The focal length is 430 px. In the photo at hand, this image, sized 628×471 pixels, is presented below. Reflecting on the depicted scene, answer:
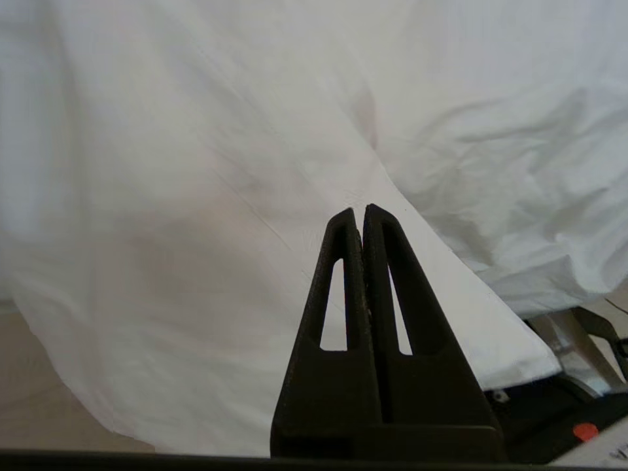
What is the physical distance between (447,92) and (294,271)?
0.174 meters

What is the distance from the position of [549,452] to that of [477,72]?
0.327 m

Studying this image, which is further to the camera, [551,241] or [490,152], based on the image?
[551,241]

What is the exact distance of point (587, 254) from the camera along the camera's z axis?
45.8cm

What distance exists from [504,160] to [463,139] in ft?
0.189

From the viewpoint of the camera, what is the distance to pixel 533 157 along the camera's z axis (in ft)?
1.117

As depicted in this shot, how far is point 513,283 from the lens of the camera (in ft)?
1.531

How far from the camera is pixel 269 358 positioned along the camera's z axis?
19.3 centimetres

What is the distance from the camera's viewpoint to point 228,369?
19.8 centimetres

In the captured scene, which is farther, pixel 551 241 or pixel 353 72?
pixel 551 241

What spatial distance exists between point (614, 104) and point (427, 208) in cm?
17.8

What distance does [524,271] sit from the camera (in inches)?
18.23

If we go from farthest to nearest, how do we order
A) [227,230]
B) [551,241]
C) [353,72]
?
[551,241], [353,72], [227,230]

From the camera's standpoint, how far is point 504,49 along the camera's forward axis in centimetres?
27.9

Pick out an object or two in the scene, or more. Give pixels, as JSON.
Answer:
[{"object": "draped duvet", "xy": [165, 197]}]

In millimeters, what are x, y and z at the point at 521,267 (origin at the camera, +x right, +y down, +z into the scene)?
(229, 35, 460)

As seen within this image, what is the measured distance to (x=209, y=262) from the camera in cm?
18.7

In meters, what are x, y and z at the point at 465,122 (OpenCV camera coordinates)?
(0.105, -0.078, 0.289)
